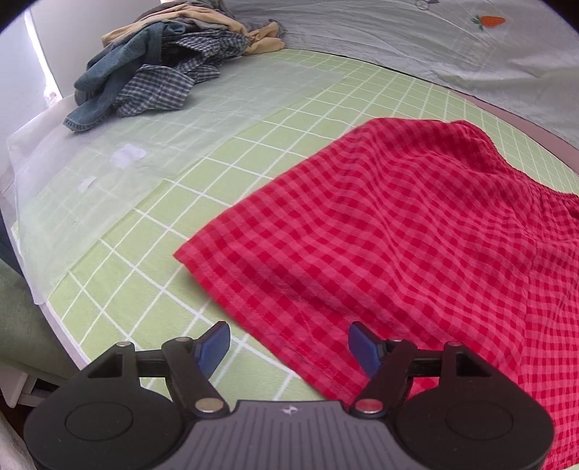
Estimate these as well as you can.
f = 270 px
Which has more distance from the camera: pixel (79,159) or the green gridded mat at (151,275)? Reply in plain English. Farther: pixel (79,159)
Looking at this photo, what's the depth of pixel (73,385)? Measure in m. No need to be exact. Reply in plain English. Depth: 0.05 m.
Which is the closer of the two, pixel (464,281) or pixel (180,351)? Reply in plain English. It looks like pixel (180,351) is nearer.
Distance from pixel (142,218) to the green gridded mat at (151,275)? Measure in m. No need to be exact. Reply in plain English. It comes to 0.07 m.
